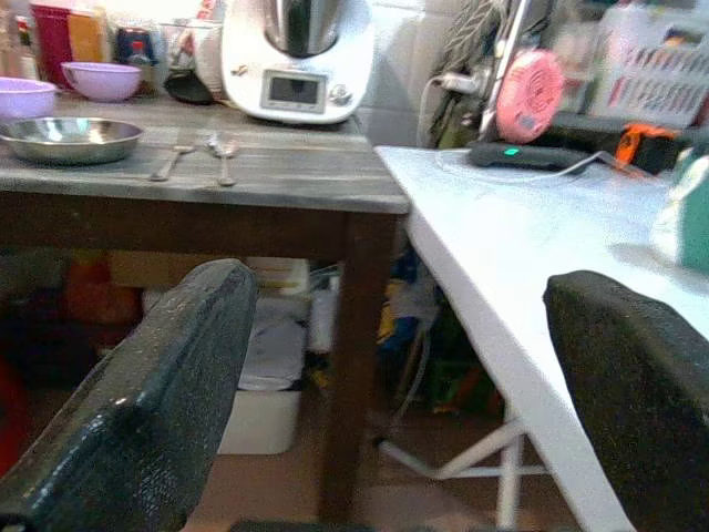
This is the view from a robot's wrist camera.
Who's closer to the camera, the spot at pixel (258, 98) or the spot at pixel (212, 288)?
The closer one is the spot at pixel (212, 288).
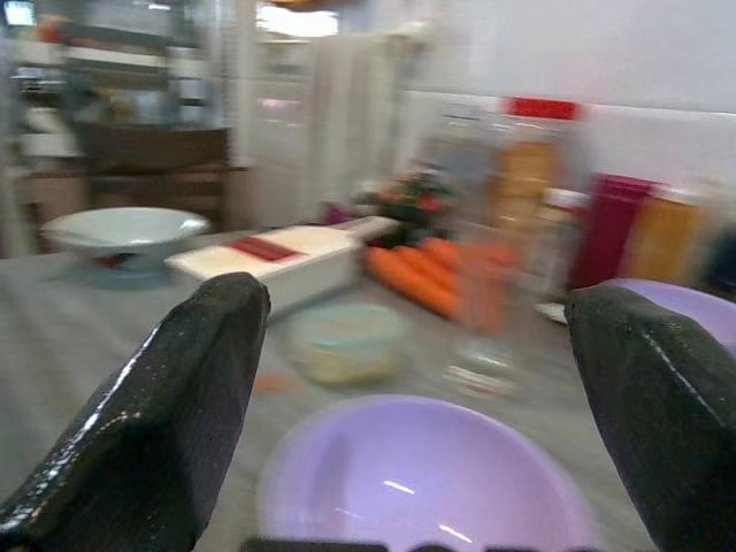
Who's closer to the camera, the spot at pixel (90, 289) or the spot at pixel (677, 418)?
The closer one is the spot at pixel (677, 418).
